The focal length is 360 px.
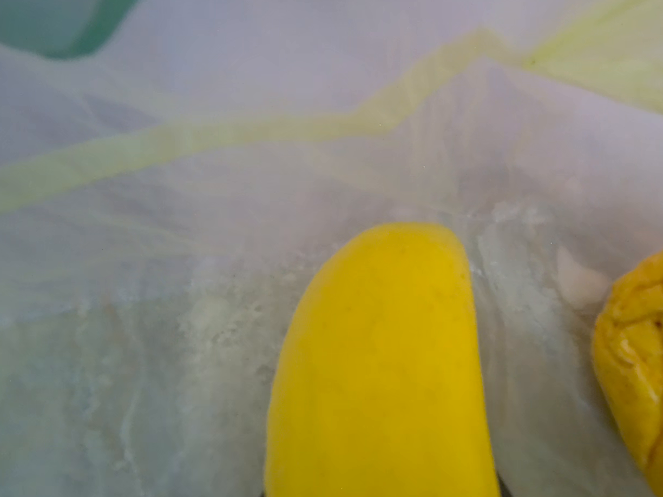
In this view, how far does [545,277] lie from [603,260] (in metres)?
0.02

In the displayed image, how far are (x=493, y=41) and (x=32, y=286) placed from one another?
19.6cm

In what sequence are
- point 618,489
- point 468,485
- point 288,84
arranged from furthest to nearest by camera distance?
point 288,84 → point 618,489 → point 468,485

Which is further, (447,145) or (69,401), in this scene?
(447,145)

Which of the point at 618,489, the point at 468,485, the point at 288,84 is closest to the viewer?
the point at 468,485

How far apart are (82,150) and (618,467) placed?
20.5 centimetres

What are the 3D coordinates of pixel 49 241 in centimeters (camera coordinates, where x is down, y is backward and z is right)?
(-0.2, -13.4, -9.0)

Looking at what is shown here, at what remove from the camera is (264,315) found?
0.400ft

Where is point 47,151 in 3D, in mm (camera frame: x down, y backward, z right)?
(-32, -146, -99)

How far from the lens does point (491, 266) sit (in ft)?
0.40

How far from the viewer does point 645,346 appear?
80mm

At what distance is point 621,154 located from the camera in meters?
0.13

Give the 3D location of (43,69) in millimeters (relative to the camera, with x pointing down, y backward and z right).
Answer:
(-65, -160, -110)

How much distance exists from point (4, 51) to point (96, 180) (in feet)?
0.23

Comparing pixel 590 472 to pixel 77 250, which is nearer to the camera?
pixel 590 472

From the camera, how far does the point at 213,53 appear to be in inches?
6.30

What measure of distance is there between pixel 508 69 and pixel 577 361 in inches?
4.62

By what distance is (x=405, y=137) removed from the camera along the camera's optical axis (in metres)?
0.14

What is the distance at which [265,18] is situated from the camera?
16.6 centimetres

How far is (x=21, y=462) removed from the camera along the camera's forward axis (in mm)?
112

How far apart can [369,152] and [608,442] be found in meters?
0.12

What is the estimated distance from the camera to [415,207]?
0.13m
